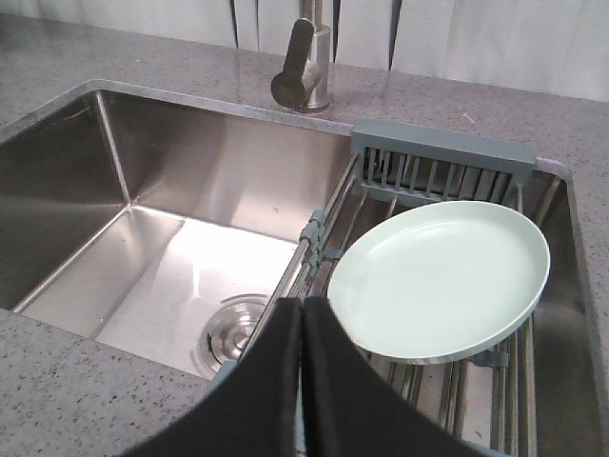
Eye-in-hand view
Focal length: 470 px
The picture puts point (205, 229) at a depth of 70 cm.
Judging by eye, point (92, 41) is 75 cm from the camera.
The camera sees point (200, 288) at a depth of 62 cm.
